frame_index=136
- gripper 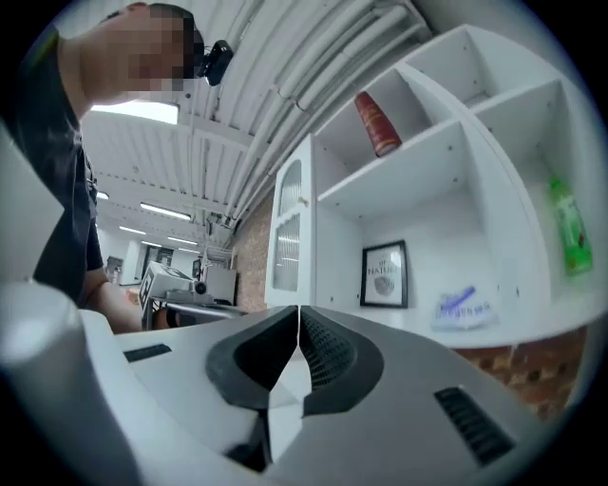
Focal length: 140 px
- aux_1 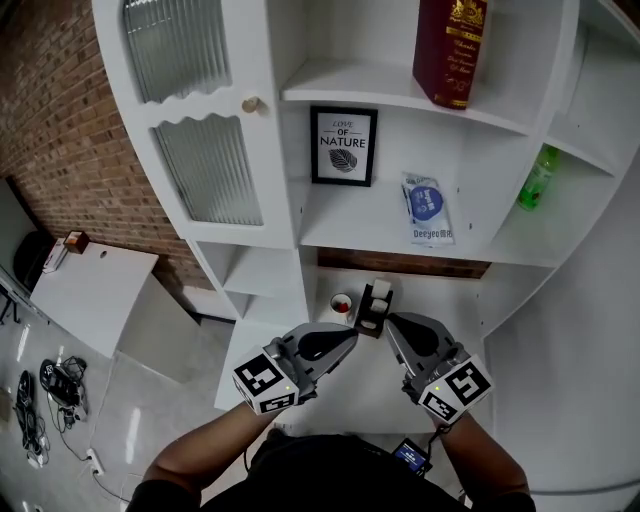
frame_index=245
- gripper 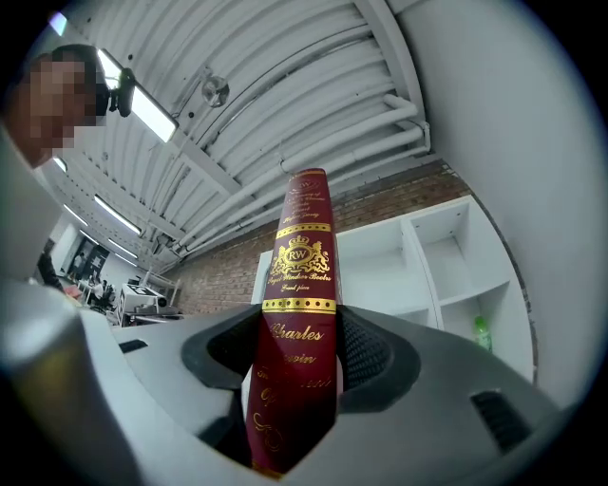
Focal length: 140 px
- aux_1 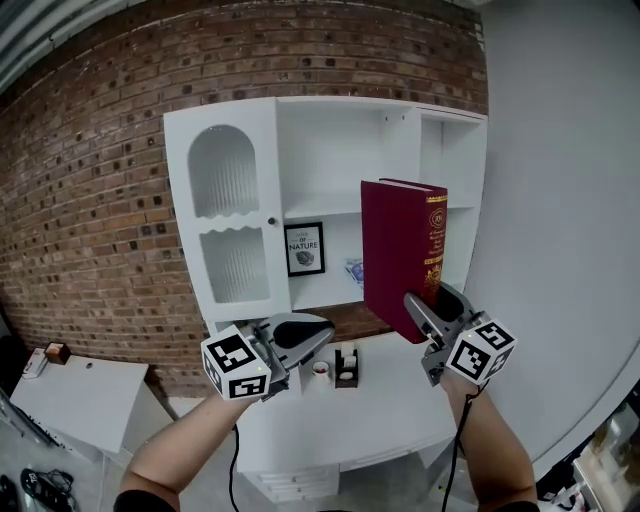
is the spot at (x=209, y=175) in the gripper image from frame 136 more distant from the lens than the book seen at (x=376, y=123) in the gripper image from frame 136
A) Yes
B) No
A) Yes
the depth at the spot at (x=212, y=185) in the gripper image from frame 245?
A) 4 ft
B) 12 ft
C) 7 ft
A) 4 ft
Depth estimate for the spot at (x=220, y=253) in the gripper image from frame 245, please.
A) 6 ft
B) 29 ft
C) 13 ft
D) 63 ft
A) 6 ft
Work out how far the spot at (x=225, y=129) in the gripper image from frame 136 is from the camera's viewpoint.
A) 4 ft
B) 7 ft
A) 4 ft
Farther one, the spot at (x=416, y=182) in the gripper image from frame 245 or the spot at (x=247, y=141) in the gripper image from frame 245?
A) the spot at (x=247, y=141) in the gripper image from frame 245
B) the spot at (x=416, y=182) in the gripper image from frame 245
A) the spot at (x=247, y=141) in the gripper image from frame 245
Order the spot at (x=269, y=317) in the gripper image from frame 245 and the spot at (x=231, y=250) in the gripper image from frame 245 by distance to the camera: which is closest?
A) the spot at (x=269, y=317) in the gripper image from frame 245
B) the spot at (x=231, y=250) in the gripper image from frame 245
A) the spot at (x=269, y=317) in the gripper image from frame 245
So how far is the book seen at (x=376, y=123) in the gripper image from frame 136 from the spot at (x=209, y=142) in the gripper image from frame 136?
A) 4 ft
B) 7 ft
B) 7 ft
